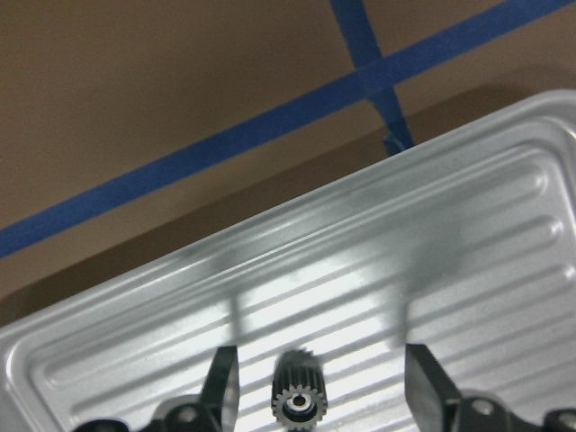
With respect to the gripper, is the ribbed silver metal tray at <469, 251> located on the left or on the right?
Right.
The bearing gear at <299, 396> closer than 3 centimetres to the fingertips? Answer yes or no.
Yes.
